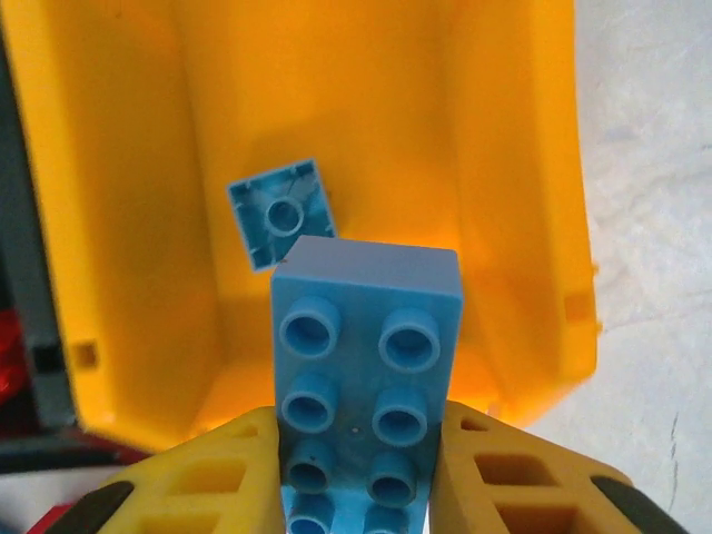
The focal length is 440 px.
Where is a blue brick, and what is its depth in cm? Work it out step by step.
Location: (367, 312)
Edges: (276, 384), (447, 384)
Span in pixels = 447 - 276 = 171 px
Actual span: about 2.9 cm
Depth = focal length * actual span / span in pixels = 440 * 2.9 / 171 = 7.5 cm
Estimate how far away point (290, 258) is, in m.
0.07
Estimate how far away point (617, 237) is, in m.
0.17
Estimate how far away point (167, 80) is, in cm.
14.6
